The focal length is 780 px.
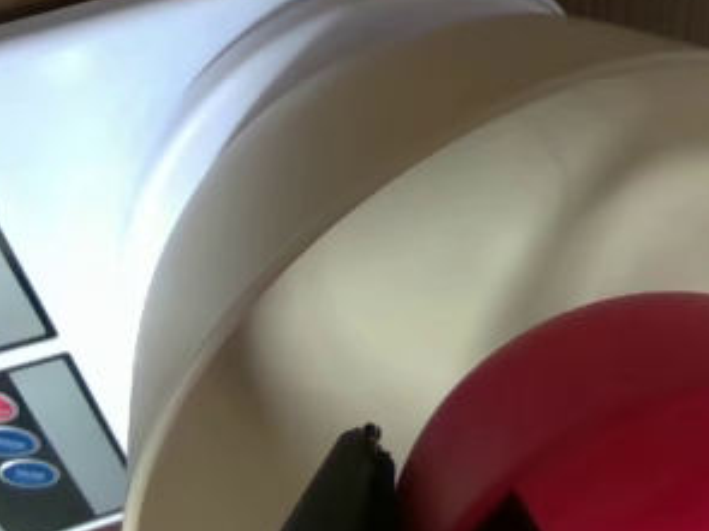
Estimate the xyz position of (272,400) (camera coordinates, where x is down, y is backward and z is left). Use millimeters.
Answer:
(34, -207, 20)

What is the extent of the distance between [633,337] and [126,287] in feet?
0.448

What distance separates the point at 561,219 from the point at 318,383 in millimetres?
79

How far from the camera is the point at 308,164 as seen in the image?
4.81 inches

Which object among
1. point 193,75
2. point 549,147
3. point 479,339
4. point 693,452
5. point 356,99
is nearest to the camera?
point 693,452

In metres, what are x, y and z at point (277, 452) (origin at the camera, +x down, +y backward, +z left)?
(0.048, -0.208, 0.019)

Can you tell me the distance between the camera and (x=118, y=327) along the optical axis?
20.2cm

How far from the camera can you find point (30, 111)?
16.1cm

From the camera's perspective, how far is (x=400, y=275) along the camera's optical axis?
207mm

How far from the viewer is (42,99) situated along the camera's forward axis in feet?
0.526

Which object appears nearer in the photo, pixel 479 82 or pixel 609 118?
pixel 479 82

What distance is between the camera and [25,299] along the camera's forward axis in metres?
0.188

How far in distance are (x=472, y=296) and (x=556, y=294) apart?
0.025m

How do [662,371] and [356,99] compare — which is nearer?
[662,371]

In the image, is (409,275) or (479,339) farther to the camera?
(479,339)

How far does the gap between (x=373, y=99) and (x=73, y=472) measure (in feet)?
0.512

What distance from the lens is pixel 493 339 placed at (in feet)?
0.751

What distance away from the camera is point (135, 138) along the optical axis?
0.563 feet

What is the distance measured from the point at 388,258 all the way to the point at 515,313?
48 mm

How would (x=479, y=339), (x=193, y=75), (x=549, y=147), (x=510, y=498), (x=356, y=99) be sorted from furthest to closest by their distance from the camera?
(x=479, y=339), (x=549, y=147), (x=193, y=75), (x=356, y=99), (x=510, y=498)

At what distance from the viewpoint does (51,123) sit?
0.164m

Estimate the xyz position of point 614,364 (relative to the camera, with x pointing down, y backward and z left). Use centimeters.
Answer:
(1.1, -8.3, -2.8)
